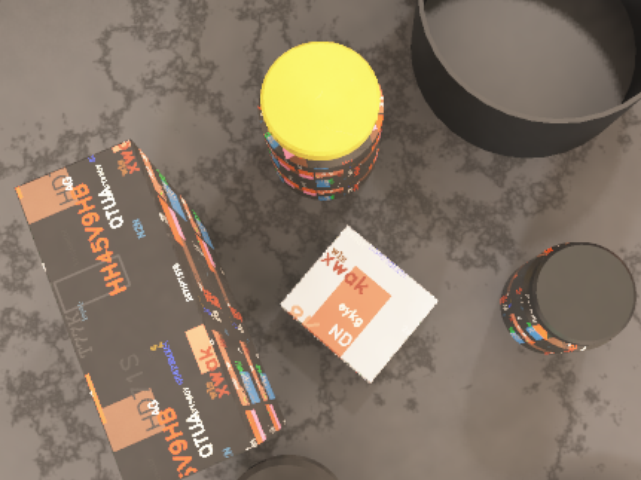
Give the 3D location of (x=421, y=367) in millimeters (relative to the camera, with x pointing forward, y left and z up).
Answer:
(611, -69, -87)

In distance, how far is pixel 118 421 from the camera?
1.289 feet

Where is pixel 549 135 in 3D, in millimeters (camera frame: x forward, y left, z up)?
(569, -147, 67)

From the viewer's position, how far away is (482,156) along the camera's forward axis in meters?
0.633

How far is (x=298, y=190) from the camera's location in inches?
24.21

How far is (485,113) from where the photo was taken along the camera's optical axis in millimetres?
558

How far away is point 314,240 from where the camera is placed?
0.627 m

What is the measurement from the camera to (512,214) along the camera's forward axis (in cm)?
62.6

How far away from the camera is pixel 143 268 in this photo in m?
0.403

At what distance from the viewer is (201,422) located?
39.2cm
